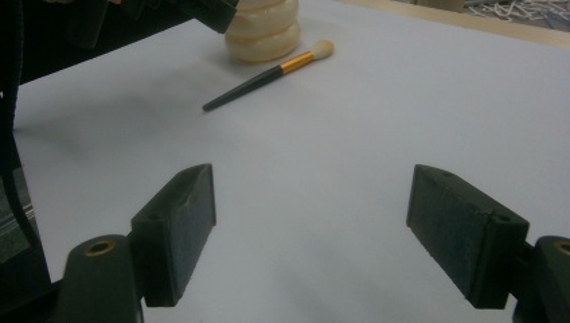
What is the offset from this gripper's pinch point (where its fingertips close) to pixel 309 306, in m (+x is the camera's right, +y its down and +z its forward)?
(0.006, 0.077, 0.055)

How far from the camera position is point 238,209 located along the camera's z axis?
8.72 inches

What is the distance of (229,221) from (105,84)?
0.992 feet

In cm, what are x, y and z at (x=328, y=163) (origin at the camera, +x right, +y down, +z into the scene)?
(3.6, 0.2, 24.2)

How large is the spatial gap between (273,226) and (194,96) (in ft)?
0.674

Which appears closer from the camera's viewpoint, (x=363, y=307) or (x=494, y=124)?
(x=363, y=307)

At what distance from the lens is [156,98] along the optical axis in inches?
13.69

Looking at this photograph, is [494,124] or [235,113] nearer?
[494,124]

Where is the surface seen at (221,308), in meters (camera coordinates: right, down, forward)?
(-0.038, 0.088, 0.173)

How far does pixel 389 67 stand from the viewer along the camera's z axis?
331 mm

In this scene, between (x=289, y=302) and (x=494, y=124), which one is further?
(x=494, y=124)

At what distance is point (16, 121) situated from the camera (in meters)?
0.349

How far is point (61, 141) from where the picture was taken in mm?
310

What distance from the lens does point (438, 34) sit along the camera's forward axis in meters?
0.371

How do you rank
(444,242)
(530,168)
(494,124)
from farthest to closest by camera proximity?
(494,124) → (530,168) → (444,242)

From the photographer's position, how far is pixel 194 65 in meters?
0.396

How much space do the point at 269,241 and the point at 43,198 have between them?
0.210 m

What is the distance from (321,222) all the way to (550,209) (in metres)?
0.147

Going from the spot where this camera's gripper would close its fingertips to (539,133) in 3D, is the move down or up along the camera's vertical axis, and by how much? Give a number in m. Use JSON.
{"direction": "up", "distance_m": 0.029}

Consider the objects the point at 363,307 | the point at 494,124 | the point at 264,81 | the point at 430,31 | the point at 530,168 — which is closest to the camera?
the point at 363,307

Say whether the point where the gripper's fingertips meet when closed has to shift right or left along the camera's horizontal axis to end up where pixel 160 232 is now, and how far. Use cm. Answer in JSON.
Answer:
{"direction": "left", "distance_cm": 3.7}

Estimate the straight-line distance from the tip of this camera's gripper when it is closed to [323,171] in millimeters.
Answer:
126

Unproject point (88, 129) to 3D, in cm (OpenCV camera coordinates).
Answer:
(-21.6, -3.5, 31.9)

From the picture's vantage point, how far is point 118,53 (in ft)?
1.497

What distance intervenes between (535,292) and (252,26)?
1.145ft

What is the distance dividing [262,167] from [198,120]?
10.4cm

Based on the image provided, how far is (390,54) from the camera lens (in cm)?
35.1
